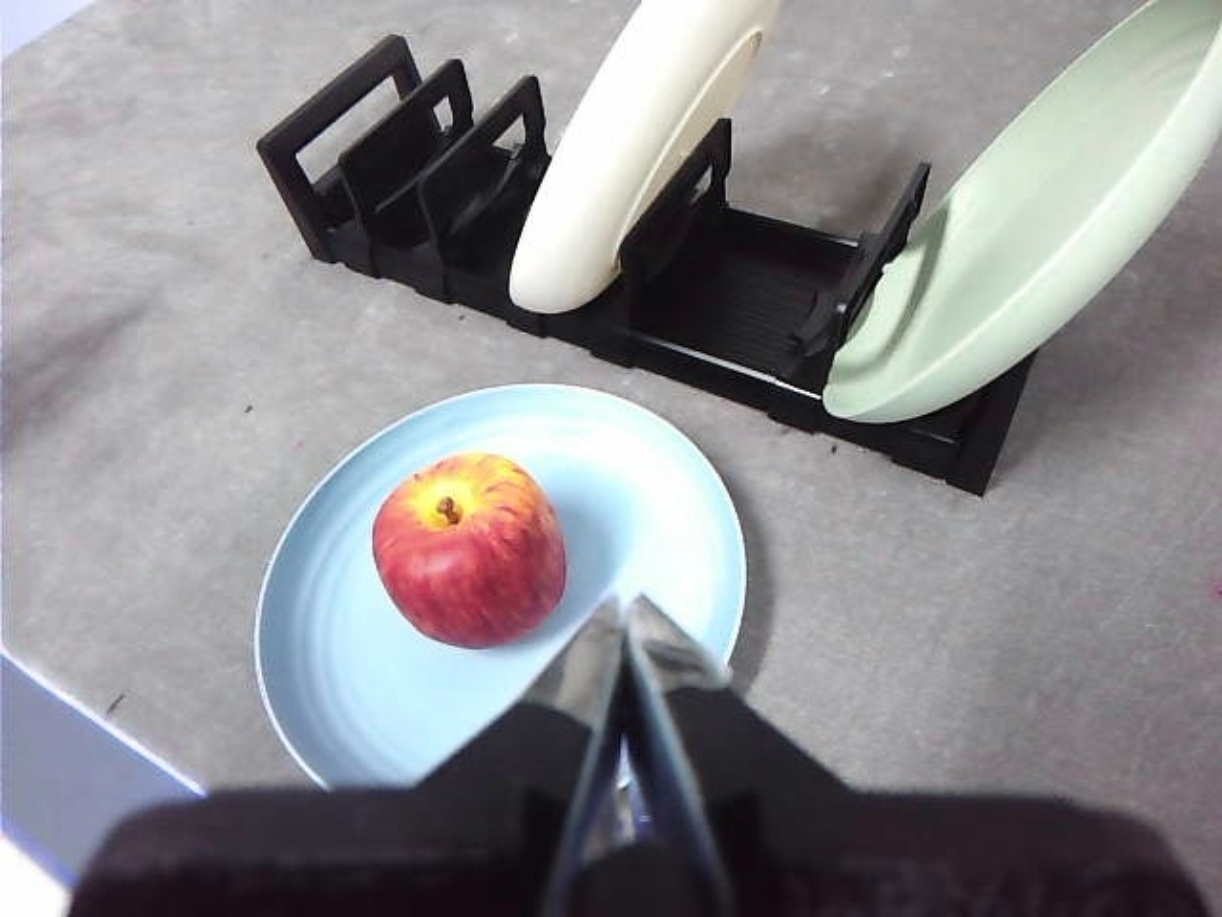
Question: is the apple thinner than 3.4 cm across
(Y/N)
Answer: N

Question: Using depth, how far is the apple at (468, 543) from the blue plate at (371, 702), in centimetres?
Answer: 9.1 cm

